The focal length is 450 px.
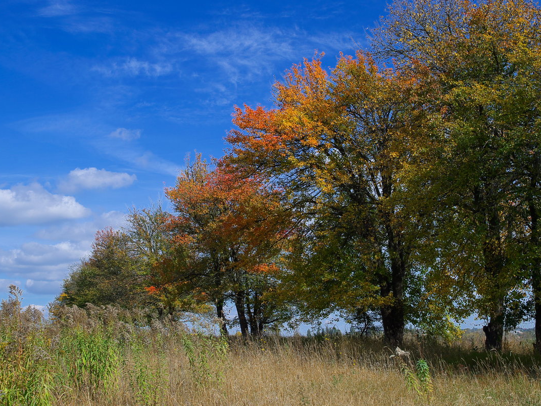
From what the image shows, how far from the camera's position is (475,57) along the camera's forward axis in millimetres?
14688

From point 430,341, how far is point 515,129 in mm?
9263

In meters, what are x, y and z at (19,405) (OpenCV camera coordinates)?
(-3.45, 2.78, 6.09)

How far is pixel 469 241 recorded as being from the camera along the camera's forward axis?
42.7 ft

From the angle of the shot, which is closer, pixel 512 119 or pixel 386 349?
pixel 512 119

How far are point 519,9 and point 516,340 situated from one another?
12.6 meters

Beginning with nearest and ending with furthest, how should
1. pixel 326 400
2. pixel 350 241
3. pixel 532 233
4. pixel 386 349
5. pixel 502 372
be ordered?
pixel 326 400
pixel 502 372
pixel 532 233
pixel 386 349
pixel 350 241

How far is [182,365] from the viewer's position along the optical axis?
29.9ft

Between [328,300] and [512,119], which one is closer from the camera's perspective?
[512,119]

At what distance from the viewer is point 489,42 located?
14.1 m

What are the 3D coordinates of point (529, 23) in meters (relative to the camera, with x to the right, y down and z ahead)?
(8.66, -6.01, 14.97)

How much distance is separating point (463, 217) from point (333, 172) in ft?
16.9

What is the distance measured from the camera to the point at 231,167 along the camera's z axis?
18.7 m

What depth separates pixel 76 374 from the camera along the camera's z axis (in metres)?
7.66

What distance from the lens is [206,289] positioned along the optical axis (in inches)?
969

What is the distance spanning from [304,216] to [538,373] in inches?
381

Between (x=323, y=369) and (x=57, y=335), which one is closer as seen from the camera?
(x=57, y=335)

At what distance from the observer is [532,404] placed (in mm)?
7634

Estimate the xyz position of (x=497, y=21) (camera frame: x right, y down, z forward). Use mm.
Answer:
(7974, -6374, 15698)

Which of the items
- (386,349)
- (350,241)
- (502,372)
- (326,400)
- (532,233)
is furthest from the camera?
(350,241)

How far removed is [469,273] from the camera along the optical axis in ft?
43.5

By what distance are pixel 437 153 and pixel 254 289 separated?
14.2m

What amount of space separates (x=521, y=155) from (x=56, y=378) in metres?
12.0
